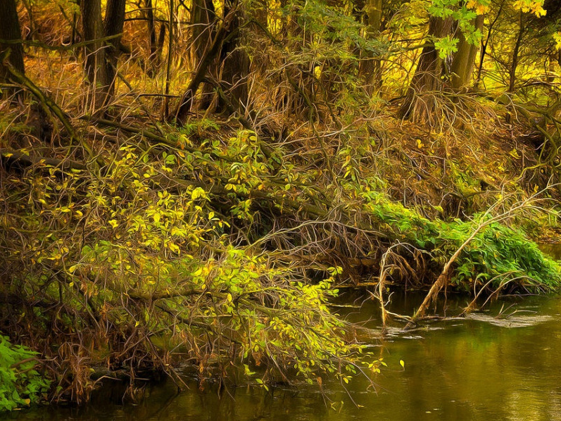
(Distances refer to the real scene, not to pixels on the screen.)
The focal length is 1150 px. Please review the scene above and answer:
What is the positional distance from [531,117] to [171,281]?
1179cm

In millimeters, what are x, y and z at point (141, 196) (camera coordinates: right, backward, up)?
(-1263, -10877, 126)

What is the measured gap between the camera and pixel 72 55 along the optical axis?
1605 cm

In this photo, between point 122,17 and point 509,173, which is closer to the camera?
point 122,17

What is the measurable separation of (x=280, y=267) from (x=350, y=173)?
3412 mm

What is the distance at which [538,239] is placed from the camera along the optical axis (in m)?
20.4

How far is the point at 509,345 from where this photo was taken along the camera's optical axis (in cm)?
1252

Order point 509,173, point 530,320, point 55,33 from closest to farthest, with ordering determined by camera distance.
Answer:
point 530,320 < point 509,173 < point 55,33

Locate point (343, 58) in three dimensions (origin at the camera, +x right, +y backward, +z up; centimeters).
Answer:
(87, -1581, 206)

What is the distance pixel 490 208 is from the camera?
45.5 ft

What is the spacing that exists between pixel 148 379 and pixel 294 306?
5.45 feet

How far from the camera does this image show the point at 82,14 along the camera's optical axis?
15713mm

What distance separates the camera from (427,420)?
31.2ft

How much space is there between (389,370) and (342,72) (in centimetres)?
633

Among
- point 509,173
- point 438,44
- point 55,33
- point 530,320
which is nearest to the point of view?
point 438,44

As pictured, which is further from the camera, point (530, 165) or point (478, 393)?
point (530, 165)

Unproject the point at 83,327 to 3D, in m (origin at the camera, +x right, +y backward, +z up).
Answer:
(-1.69, -10.20, -1.02)

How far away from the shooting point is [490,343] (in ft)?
41.6

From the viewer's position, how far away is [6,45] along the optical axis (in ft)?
40.0

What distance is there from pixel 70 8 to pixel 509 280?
44.2ft

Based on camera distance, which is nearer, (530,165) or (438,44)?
(438,44)

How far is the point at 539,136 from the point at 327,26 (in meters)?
6.73

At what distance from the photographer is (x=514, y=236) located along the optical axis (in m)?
16.0
